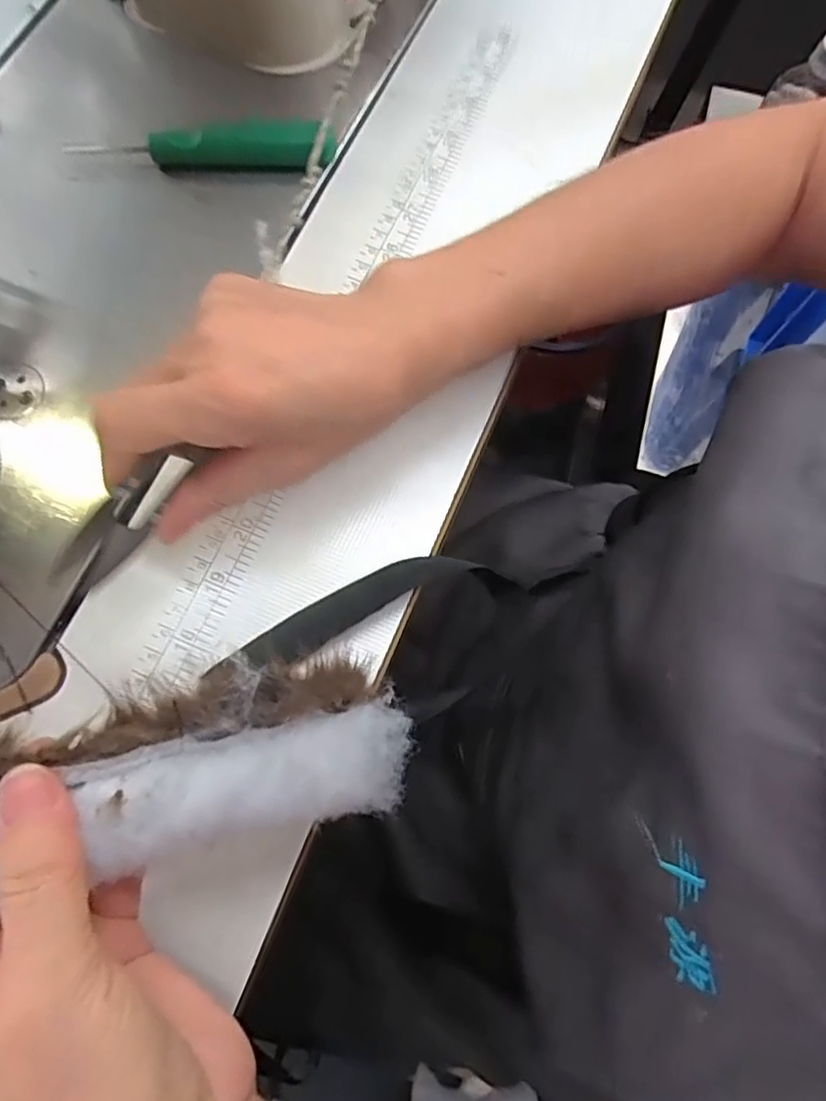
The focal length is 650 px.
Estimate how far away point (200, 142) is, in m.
0.304
